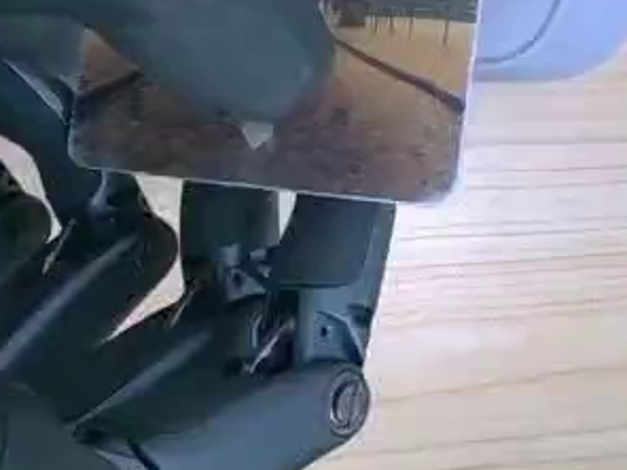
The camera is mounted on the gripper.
which is nearer, the point at <598, 407> or the point at <263, 354>
Answer in JSON.
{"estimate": "point at <263, 354>"}

Please determine how far apart the point at <589, 159> and the point at <556, 466> are. Answer in centimetres. Answer in JSON.
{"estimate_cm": 9.7}

Is it the point at <556, 466> or the point at <494, 297> that's farther from the camera? Answer in JSON.
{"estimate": "point at <556, 466>"}

How far apart are the point at <598, 407> and the point at <263, 354> in real space, point to point, in centimetres? Answer in JSON.
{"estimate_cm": 15.4}

In this picture, how far from the camera is the point at <589, 159>, in centimetres? Answer in JSON.
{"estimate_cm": 21.0}

How far from the camera would you say the point at <475, 257> is, in centimetres? Answer in JSON.
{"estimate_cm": 21.9}

